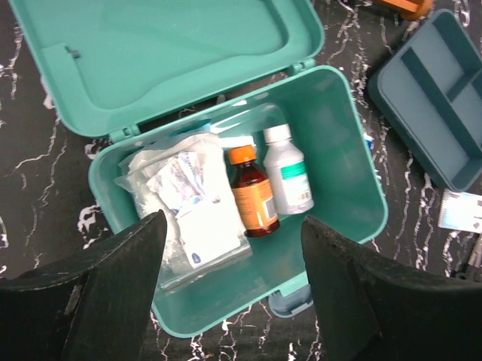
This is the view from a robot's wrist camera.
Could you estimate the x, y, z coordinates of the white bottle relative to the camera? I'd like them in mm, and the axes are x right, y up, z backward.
[52, 22, -323]
